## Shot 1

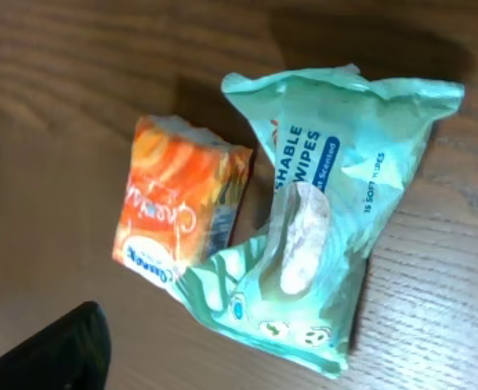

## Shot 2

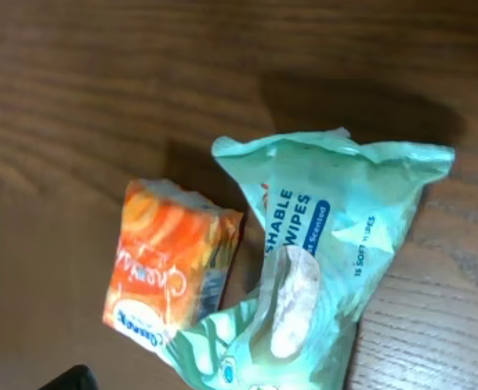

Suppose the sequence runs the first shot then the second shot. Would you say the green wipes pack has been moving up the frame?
no
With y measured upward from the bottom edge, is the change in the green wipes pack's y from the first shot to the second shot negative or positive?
negative
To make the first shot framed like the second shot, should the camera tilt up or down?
up
